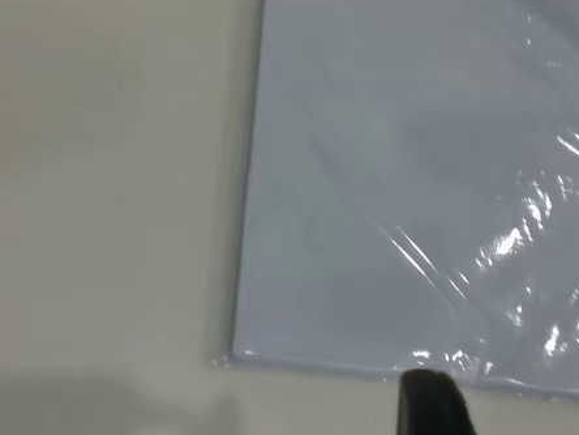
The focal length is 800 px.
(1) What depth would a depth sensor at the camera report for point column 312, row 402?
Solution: about 36.3 cm
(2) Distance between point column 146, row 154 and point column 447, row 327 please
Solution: about 16.4 cm
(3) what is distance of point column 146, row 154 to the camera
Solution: about 36.9 cm
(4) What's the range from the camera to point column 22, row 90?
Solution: about 36.1 cm
